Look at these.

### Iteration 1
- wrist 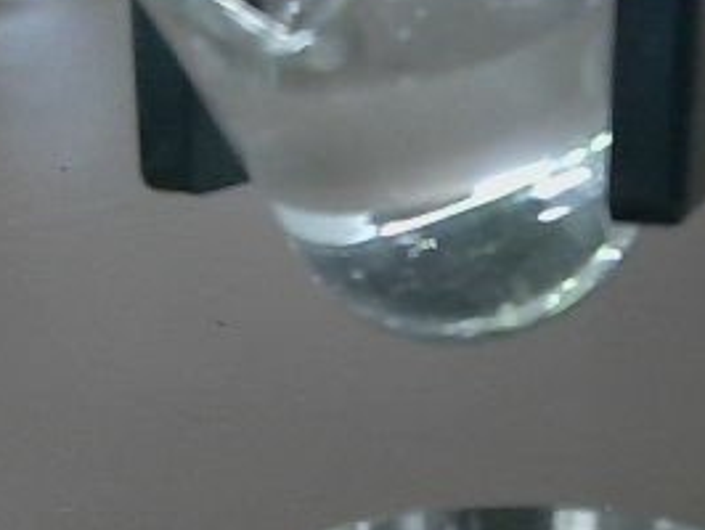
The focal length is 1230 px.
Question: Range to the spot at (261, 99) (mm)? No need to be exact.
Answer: 125 millimetres

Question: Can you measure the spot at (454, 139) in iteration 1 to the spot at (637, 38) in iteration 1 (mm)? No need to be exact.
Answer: 20 millimetres


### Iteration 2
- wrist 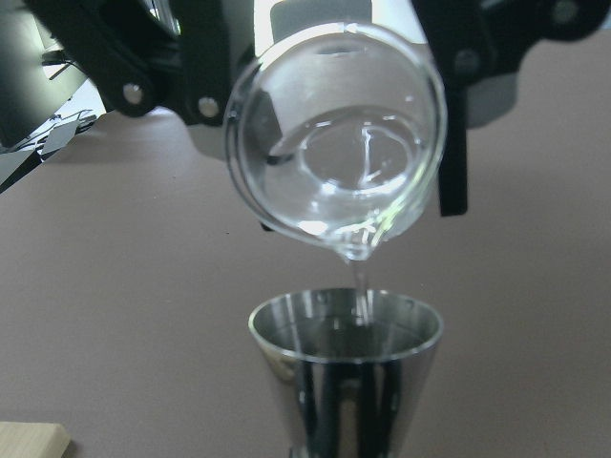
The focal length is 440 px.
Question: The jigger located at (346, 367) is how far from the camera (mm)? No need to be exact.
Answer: 94 millimetres

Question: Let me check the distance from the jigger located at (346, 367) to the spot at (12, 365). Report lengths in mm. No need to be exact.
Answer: 336 millimetres

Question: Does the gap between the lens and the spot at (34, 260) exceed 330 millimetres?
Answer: yes


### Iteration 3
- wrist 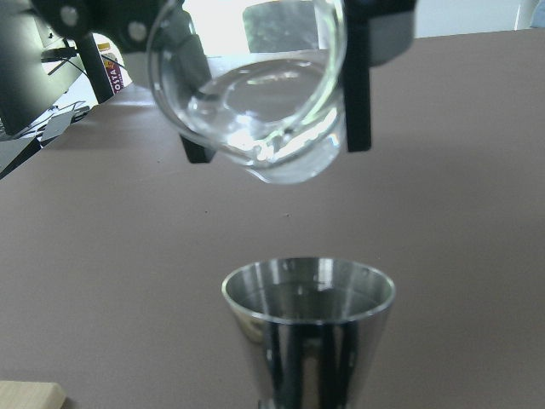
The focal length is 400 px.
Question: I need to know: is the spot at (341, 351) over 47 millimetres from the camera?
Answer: yes

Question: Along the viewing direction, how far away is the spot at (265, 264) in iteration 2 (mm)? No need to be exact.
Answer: 401 millimetres

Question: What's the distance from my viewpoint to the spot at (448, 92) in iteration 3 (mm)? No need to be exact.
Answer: 686 millimetres

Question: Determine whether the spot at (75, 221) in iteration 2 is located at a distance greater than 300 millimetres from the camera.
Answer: yes

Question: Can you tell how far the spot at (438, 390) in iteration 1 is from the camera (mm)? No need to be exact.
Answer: 405 millimetres

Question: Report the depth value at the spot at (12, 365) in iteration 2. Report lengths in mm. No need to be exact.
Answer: 331 millimetres

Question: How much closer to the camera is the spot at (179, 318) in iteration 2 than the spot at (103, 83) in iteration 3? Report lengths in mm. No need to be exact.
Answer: 532 millimetres

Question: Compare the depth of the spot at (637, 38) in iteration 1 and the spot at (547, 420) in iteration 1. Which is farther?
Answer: the spot at (547, 420) in iteration 1

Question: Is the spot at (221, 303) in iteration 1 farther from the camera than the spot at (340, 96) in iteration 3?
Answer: yes

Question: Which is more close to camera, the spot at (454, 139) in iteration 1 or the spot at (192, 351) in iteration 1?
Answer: the spot at (454, 139) in iteration 1

